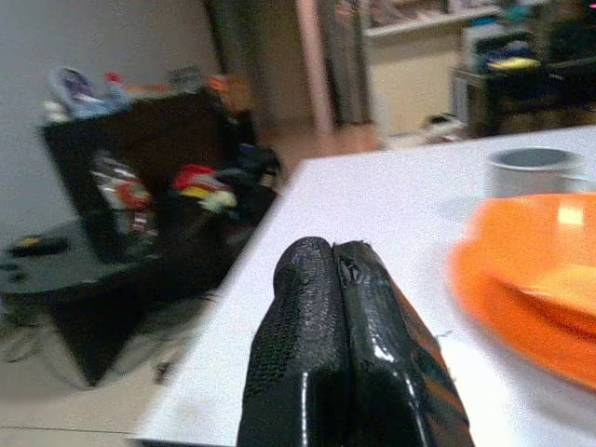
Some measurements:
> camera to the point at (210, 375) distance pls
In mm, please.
318 millimetres
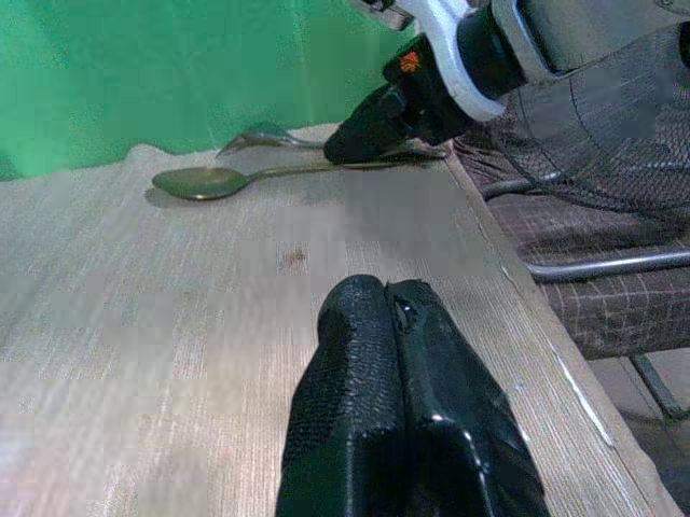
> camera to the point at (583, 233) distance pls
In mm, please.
598 millimetres
